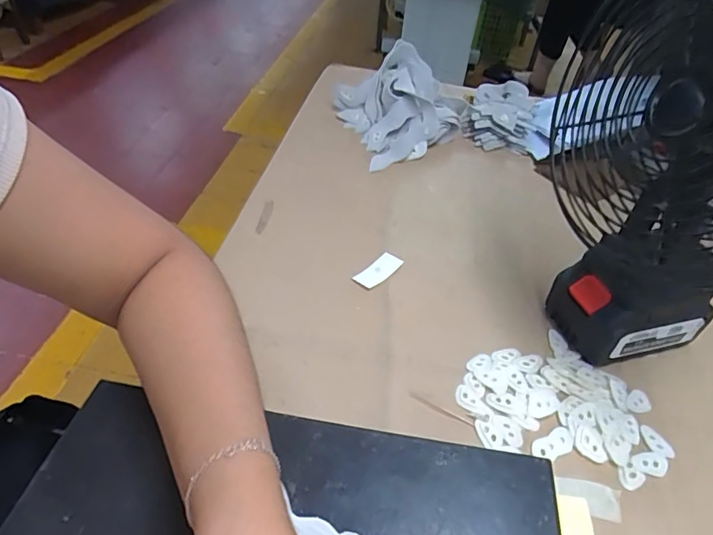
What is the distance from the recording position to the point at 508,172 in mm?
633

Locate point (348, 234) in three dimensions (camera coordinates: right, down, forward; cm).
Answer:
(-0.9, -3.4, 50.9)

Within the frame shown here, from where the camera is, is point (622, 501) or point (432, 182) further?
point (432, 182)

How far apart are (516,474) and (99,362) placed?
1.31m

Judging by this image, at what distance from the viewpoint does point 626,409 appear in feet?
1.21

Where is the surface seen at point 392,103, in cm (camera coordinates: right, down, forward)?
(4.6, -20.8, 61.6)

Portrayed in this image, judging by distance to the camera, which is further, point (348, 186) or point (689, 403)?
point (348, 186)

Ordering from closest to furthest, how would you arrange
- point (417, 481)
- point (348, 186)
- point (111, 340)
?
point (417, 481)
point (348, 186)
point (111, 340)

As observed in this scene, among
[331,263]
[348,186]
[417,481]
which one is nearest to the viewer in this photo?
[417,481]

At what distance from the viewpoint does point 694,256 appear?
334 millimetres

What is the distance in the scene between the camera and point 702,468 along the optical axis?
13.42 inches

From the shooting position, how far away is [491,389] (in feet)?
1.23

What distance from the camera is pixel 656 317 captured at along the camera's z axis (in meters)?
0.37

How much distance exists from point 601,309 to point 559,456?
11.6cm

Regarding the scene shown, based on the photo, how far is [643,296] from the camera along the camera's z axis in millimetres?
357

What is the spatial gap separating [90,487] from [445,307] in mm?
304

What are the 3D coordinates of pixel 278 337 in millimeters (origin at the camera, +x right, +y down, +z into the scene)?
(-63, 57, 394)

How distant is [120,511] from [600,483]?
302 mm

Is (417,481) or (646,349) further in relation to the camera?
(646,349)

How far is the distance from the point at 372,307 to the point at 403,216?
14.5cm

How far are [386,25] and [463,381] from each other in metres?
2.60

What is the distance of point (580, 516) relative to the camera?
30.8cm

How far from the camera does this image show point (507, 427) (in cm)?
35.4
